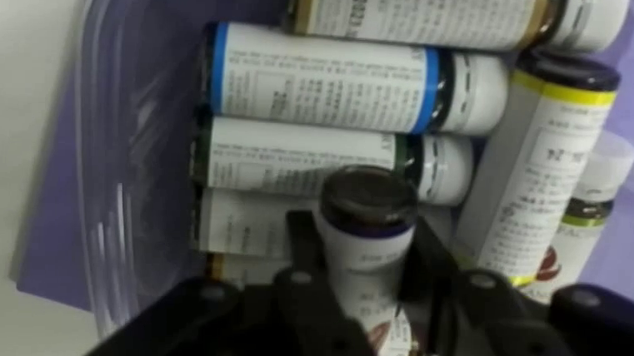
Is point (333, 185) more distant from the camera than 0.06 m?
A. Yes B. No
A. Yes
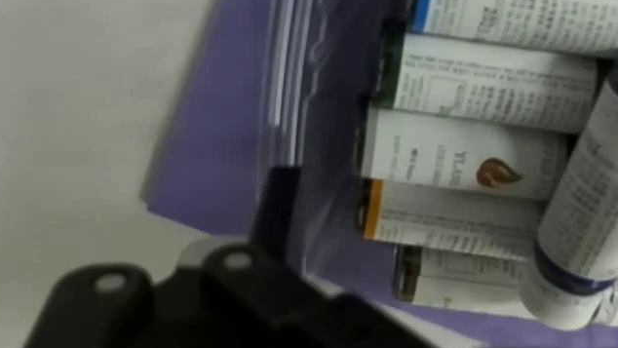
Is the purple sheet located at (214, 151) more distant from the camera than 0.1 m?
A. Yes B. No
A. Yes
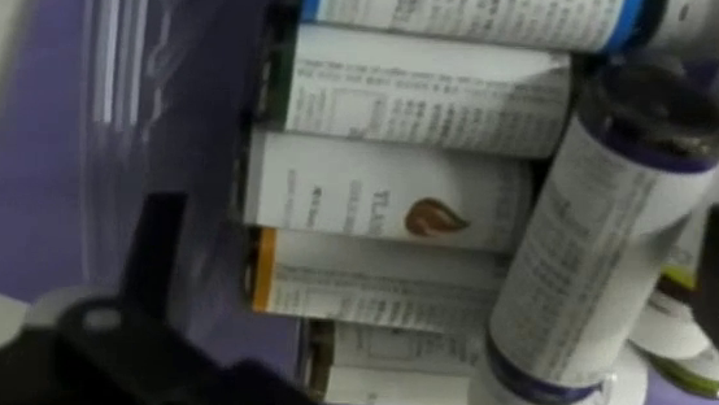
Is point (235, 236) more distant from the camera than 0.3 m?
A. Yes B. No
B. No
